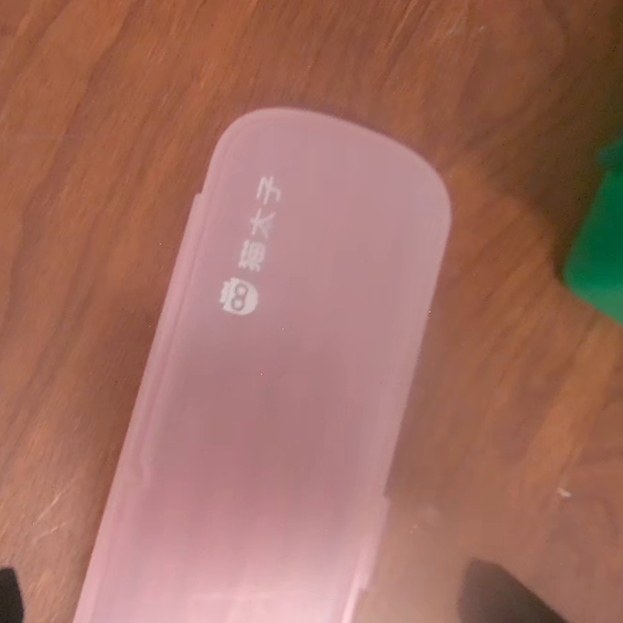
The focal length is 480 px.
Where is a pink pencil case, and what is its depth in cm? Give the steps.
Pixel: (248, 506)
Edge pixels: (135, 406), (385, 478)
Apparent size = √((385 − 135)² + (478 − 406)²) = 260 px
True size ≈ 7.4 cm
Depth = focal length × true size ÷ apparent size = 480 × 7.4 ÷ 260 = 13.7 cm
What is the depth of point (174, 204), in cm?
15.3
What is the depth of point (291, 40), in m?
0.16
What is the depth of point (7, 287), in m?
0.15
